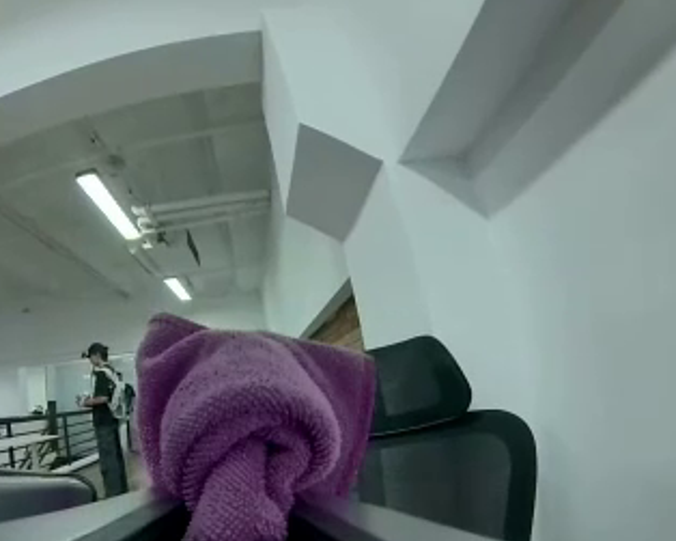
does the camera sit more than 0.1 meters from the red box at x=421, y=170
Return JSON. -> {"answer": null}
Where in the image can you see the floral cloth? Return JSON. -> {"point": null}
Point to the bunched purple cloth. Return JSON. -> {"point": [250, 429]}
